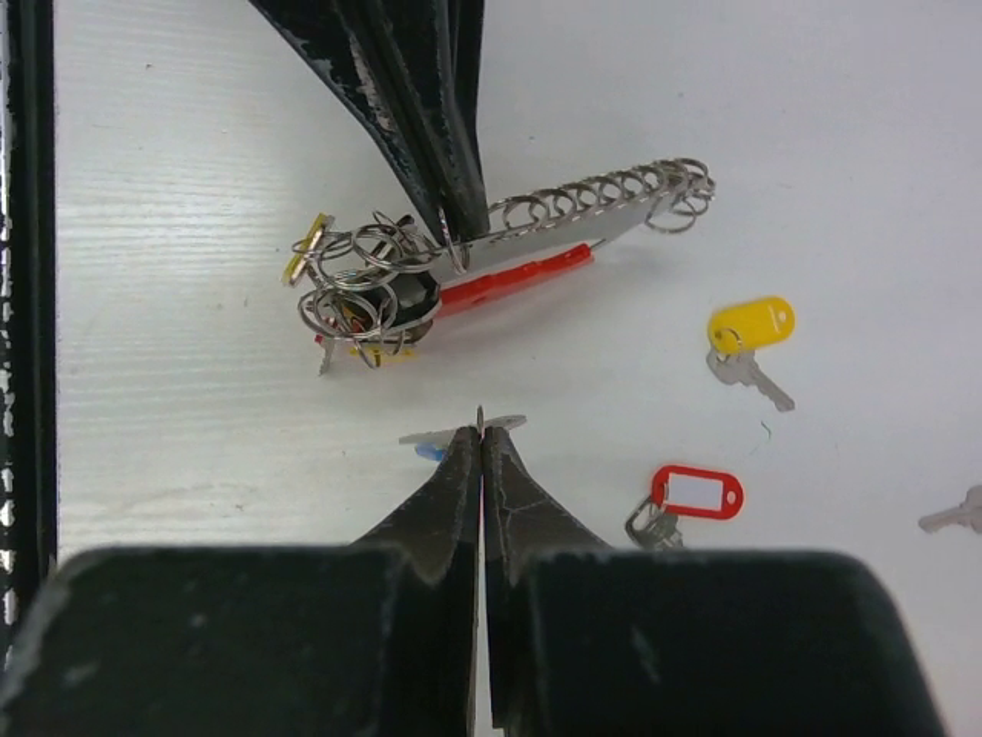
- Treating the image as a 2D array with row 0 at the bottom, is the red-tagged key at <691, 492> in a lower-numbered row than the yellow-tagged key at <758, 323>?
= yes
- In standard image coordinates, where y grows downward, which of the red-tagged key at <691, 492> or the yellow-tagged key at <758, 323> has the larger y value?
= the red-tagged key
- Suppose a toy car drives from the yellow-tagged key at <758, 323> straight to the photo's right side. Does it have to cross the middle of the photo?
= no
